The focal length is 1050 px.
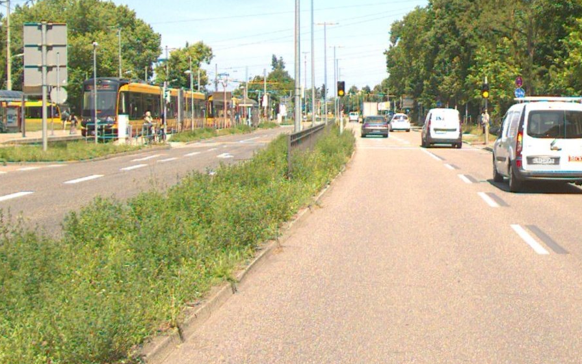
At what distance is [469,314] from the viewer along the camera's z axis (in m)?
8.13

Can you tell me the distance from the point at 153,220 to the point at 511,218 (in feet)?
23.8

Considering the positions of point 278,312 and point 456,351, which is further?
point 278,312

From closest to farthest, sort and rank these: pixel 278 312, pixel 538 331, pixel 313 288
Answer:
pixel 538 331 < pixel 278 312 < pixel 313 288

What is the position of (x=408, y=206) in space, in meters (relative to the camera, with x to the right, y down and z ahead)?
(1.94, 0.39, 17.35)

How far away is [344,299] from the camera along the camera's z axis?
8.83m

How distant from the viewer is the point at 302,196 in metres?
16.6

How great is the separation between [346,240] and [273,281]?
122 inches

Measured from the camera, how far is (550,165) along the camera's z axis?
65.8 ft

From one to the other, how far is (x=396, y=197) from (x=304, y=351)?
40.5 feet

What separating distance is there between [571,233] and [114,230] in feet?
19.5

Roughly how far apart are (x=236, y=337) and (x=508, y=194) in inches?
534

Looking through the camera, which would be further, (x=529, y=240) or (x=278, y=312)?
(x=529, y=240)

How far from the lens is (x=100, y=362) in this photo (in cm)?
606

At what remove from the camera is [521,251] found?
11.9m

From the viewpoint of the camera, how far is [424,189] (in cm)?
2127

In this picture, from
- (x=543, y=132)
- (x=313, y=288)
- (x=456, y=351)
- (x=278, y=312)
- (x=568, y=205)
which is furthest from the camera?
(x=543, y=132)

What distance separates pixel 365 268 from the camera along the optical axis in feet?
35.0

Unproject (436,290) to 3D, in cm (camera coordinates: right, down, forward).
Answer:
(129, 92, 932)

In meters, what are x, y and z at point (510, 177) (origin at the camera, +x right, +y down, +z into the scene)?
(4.65, -0.08, 21.95)

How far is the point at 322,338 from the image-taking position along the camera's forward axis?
730 centimetres

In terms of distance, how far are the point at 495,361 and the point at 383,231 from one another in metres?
7.40

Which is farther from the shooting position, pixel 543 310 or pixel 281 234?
pixel 281 234
